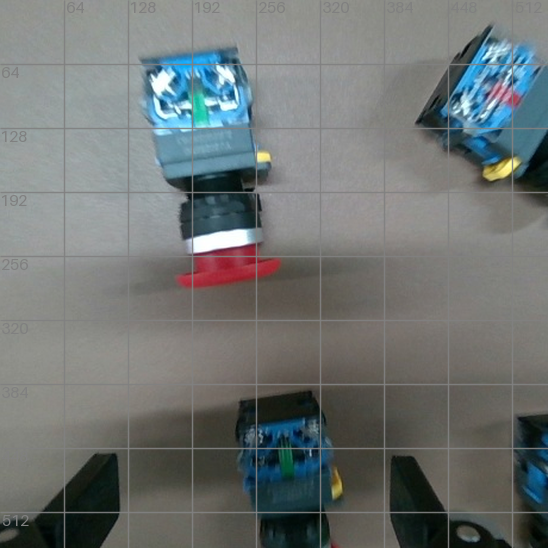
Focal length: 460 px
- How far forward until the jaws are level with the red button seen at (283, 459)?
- approx. 1.1 cm
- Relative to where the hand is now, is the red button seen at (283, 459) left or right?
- right
